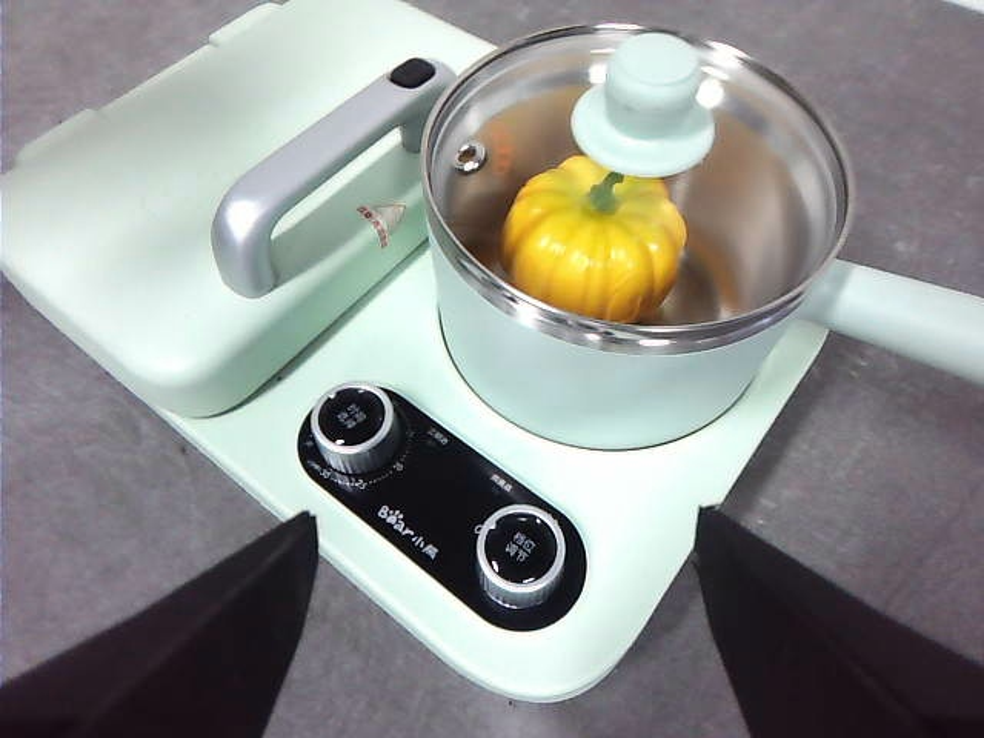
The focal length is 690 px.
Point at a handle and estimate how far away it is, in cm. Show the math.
Position in the image: (402, 99)
Opposite edges: (219, 269), (435, 63)
Apparent span = sqrt((435 - 219)^2 + (269 - 63)^2) = 298 px
Physical span: about 13.3 cm
Distance = focal length * physical span / apparent span = 690 * 13.3 / 298 = 30.8 cm
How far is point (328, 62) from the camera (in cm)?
37.5
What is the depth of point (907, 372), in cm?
38.5
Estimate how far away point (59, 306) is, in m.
0.294
